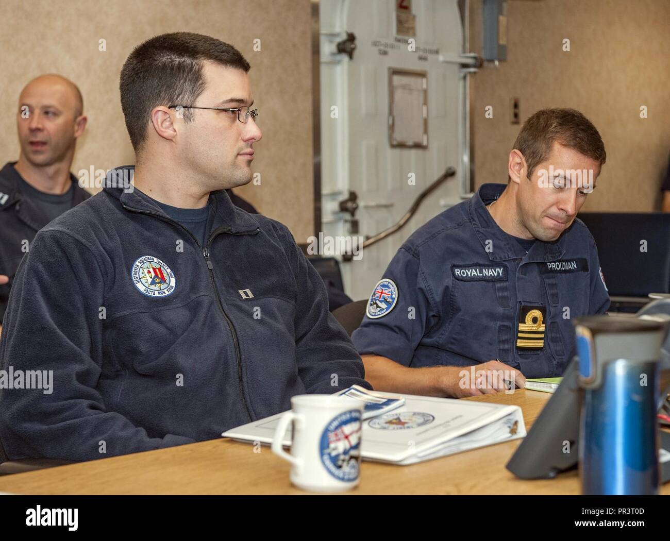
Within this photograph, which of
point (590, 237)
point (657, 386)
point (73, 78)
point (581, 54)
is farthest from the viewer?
point (581, 54)

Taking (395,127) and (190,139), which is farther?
(395,127)

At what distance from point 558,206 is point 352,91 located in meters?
2.57

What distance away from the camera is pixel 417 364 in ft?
7.02

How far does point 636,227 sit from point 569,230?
1.47m

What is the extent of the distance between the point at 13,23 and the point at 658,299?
123 inches

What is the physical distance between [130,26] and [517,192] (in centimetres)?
223

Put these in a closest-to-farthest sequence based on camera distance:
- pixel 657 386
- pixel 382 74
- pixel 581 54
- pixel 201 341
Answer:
pixel 657 386 < pixel 201 341 < pixel 382 74 < pixel 581 54

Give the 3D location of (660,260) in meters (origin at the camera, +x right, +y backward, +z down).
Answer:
(1.33, -3.47, -0.04)

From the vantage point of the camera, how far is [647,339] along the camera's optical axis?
0.76 metres

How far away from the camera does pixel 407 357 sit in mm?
2027

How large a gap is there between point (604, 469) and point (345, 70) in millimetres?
3845

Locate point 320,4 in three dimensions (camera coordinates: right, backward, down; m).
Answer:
(-0.07, -4.38, -1.36)

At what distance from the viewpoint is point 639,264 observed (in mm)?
3516

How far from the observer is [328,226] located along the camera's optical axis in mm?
4516

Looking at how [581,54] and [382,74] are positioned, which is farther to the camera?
[581,54]

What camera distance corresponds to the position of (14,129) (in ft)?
11.0

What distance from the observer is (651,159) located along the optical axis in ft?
21.8

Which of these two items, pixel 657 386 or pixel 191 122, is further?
pixel 191 122

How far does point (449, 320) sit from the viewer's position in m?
2.09

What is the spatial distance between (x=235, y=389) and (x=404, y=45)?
11.7 ft

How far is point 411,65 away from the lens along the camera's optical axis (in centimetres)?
480

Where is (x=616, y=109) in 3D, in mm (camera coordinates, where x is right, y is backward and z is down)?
(2082, -6301, -1191)
